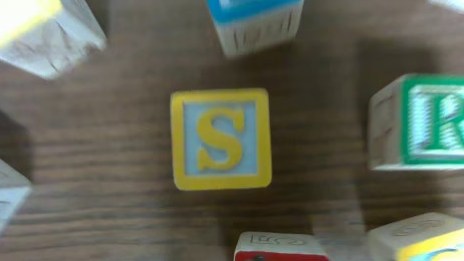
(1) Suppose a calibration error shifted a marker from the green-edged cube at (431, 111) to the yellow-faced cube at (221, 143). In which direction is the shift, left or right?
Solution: left
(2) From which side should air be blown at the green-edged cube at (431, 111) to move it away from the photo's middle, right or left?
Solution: left
